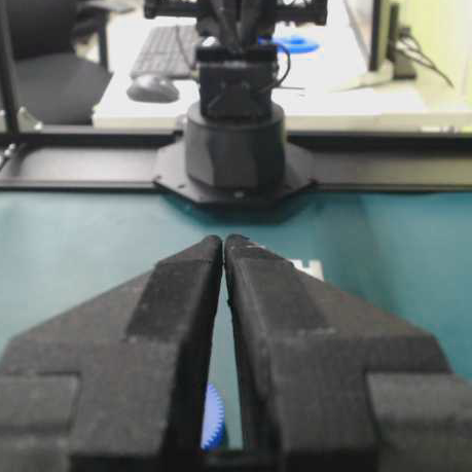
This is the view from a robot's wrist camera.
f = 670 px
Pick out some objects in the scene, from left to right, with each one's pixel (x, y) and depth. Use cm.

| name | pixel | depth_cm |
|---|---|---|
| gray computer mouse | [146, 87] | 103.7 |
| computer keyboard | [160, 55] | 124.0 |

